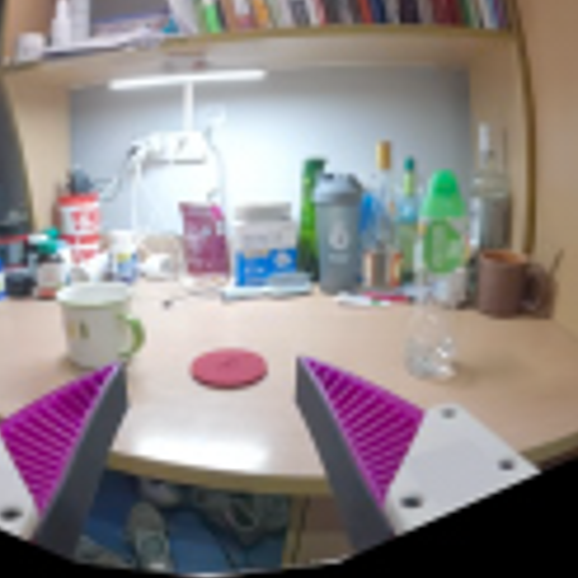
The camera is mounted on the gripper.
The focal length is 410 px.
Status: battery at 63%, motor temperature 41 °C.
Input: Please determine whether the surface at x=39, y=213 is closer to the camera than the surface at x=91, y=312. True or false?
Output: False.
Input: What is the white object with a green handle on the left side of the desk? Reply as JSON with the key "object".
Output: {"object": "mug"}
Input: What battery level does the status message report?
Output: The battery level is reported as 63%.
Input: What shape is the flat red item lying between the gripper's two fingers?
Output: It is round, like a disc.
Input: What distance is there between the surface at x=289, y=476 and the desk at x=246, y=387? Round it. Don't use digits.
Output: Fifteen centimetres.
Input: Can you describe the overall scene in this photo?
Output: A gripper with purple ribbed fingers faces a light wooden desk that holds cups, bottles and various containers. A lit lamp shines against the grey back panel, and a shelf of books runs above it. Shoes can be seen on the floor below the desk.
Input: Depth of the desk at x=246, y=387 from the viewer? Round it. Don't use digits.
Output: Forty-five centimetres.
